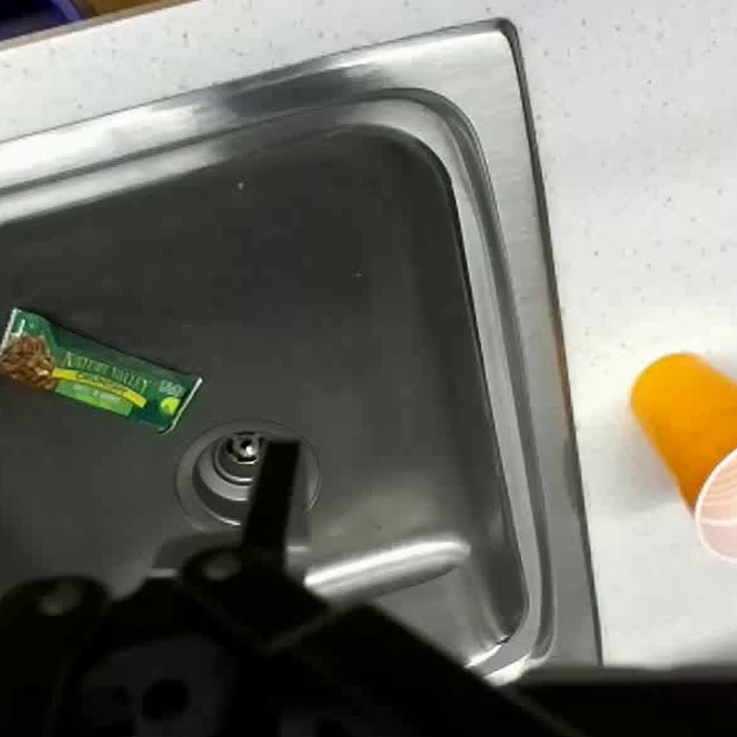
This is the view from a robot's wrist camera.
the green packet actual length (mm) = 133
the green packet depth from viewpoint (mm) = 632
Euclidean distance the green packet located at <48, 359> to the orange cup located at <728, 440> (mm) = 445
